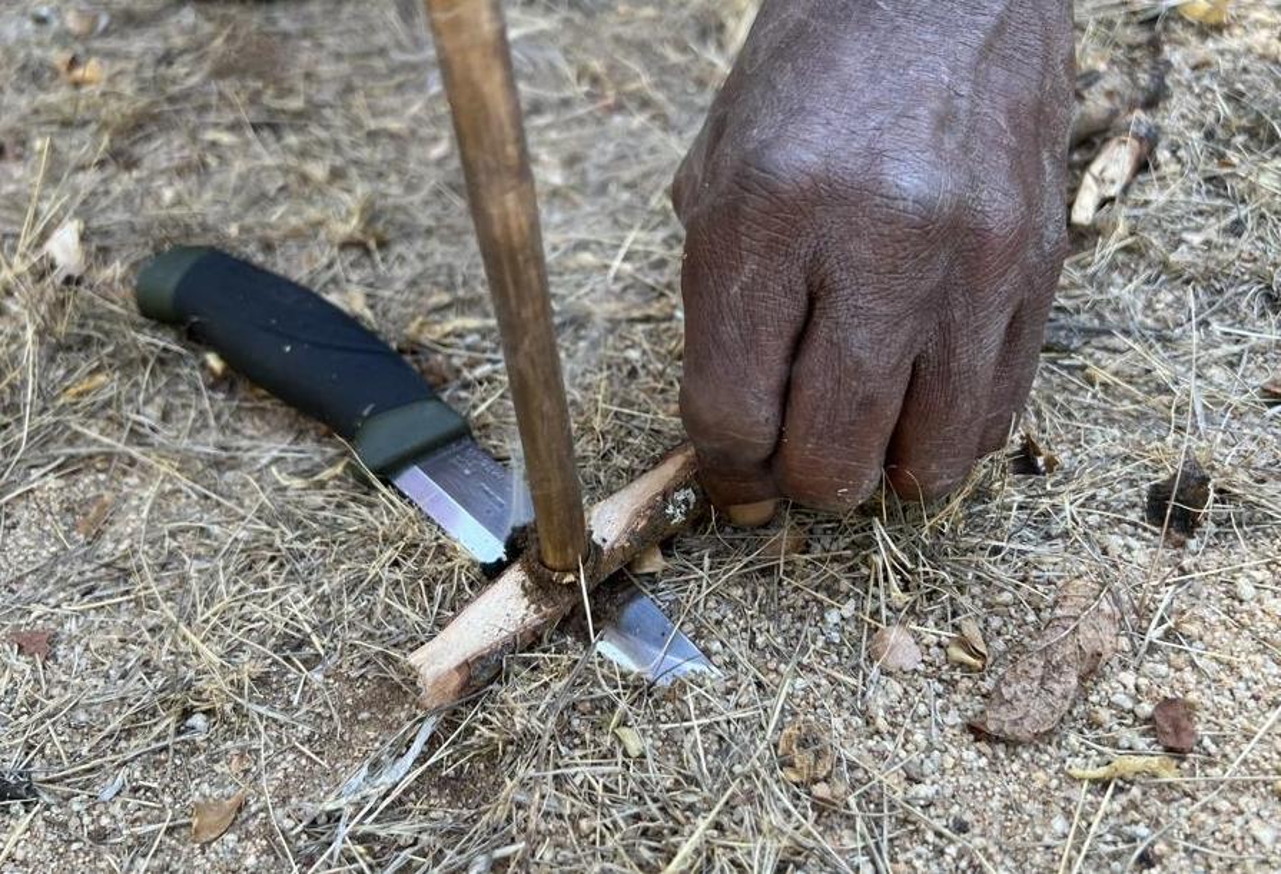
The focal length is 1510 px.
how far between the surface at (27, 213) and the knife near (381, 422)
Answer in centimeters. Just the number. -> 18.0
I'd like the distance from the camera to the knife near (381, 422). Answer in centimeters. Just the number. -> 41.1
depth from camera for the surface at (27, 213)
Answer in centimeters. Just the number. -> 50.7
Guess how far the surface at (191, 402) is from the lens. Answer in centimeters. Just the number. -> 45.3
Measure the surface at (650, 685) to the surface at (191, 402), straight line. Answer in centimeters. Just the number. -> 17.6
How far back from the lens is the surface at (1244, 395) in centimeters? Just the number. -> 41.5
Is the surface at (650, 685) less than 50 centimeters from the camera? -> yes
